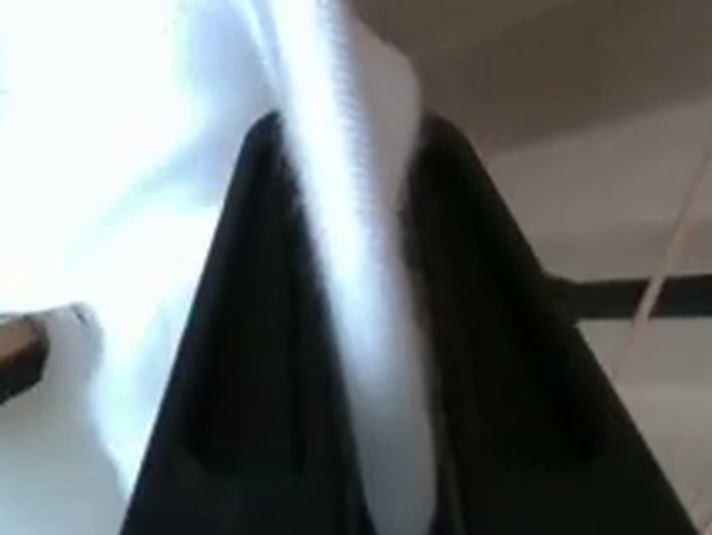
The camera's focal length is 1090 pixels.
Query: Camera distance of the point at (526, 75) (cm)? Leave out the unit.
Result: 95.1
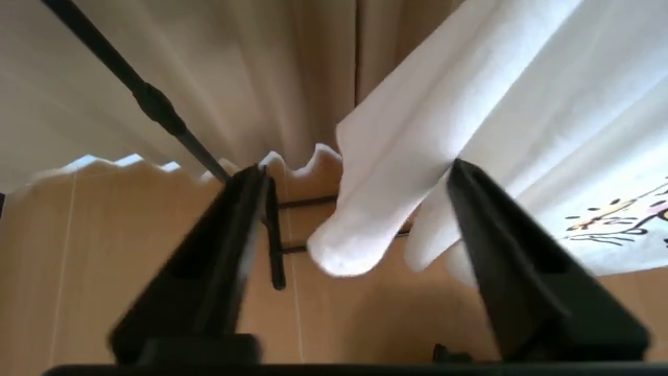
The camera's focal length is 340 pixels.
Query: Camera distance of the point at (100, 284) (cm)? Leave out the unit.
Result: 117.1
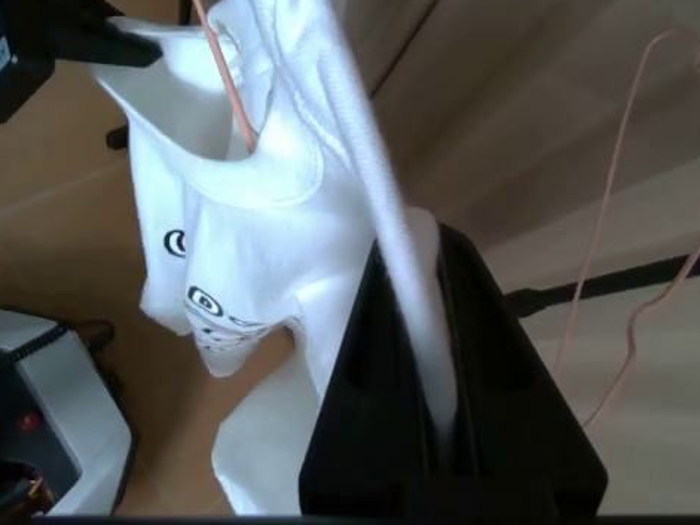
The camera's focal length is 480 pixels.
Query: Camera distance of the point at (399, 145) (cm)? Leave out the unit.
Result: 111.2
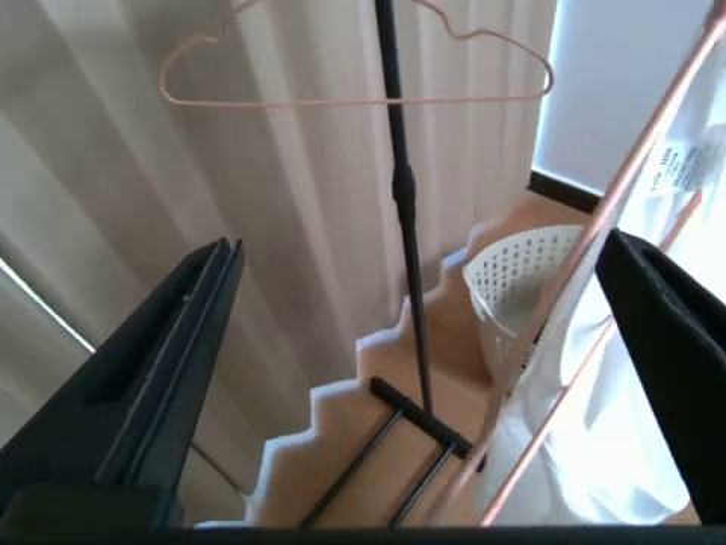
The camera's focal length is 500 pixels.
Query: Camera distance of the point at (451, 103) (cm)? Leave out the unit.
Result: 116.8
